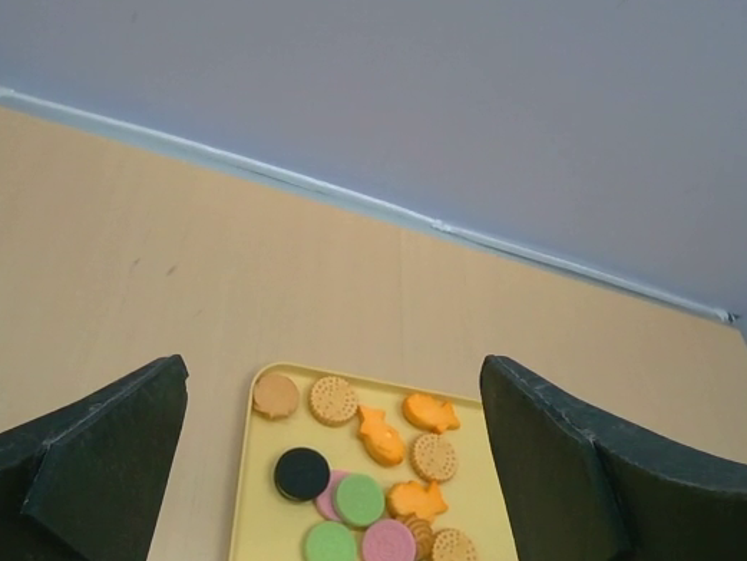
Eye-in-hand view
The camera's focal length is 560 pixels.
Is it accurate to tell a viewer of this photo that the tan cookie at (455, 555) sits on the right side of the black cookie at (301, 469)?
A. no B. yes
B
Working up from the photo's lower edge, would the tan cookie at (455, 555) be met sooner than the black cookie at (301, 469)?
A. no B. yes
B
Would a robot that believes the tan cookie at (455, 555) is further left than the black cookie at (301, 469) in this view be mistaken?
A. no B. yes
B
